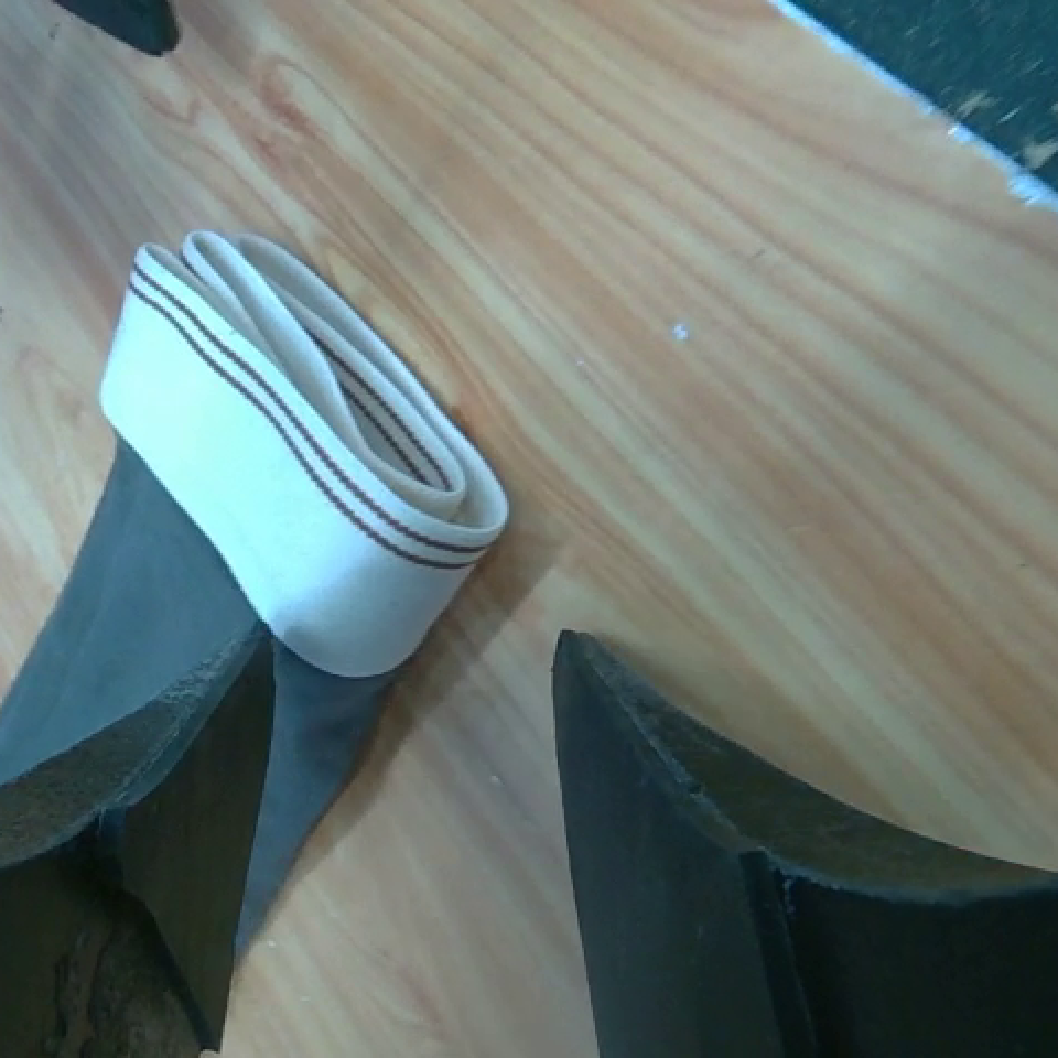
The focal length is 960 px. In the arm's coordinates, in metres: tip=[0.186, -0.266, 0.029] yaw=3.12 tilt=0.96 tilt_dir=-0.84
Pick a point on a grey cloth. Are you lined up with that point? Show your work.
Grey cloth: pixel (150, 596)
Spot straight below the gripper: (428, 645)
Offset right in the picture ≈ -0.082 m
Offset up in the picture ≈ -0.010 m (measured in the arm's xy plane; from this camera angle, the point appears above the landing spot)
Picture right, in the arm's axes = (cos(yaw), sin(yaw)) = (cos(3.12), sin(3.12)) = (-1.000, 0.022)
Picture up, in the arm's axes = (-sin(yaw), cos(yaw)) = (-0.022, -1.000)
Move = offset right * picture right + offset up * picture up = -0.082 * (-1.000, 0.022) + (-0.010) * (-0.022, -1.000) = (0.082, 0.008) m
Target = tip + move = (0.186, -0.266) + (0.082, 0.008) = (0.268, -0.258) m
Length of the move = sqrt(0.082^2 + 0.008^2) = 0.082 m
Lined up (within 0.02 m)? 0.082 >= 0.02, so no
